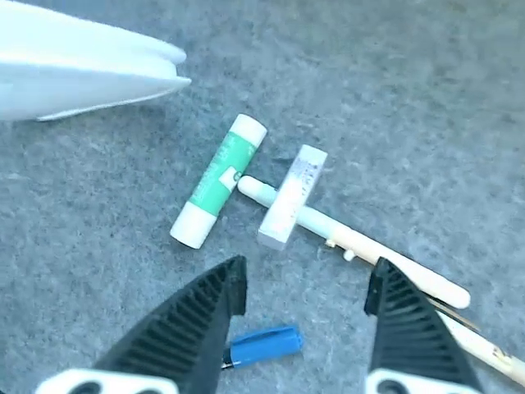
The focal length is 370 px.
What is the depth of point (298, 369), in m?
0.21
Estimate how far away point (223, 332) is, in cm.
11.1
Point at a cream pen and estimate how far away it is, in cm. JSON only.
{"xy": [361, 250], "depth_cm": 20.3}
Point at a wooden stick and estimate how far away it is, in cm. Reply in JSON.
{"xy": [484, 349], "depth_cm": 19.2}
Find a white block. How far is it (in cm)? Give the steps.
Pixel: (293, 197)
Opposite edges: (267, 245), (315, 148)
Apparent size = sqrt((315 - 267)^2 + (245 - 148)^2) = 108 px
Real size ≈ 6.1 cm
Distance from the camera = focal length * real size / apparent size = 370 * 6.1 / 108 = 20.9 cm
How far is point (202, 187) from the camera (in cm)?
20.9
